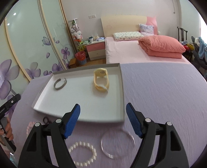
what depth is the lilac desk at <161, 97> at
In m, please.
0.186 m
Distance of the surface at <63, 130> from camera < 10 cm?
yes
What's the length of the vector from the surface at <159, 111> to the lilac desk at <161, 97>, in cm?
5.0 cm
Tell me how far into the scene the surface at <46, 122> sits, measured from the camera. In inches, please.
7.4 in
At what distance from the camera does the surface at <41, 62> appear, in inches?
36.1 in
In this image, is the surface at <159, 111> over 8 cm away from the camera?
yes
